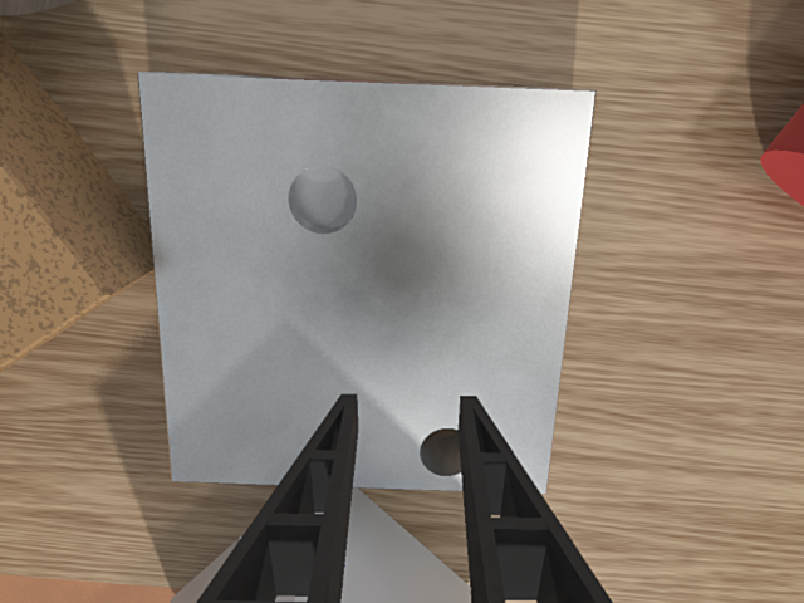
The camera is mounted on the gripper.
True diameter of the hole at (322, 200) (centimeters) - 1.8 cm
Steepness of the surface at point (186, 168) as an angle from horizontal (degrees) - 0 degrees
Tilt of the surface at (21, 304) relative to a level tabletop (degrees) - 0 degrees
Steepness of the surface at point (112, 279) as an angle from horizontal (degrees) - 90 degrees
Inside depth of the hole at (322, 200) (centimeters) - 0.9 cm
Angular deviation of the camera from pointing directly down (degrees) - 17 degrees
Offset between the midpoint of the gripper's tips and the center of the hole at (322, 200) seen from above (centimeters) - 3.9 cm
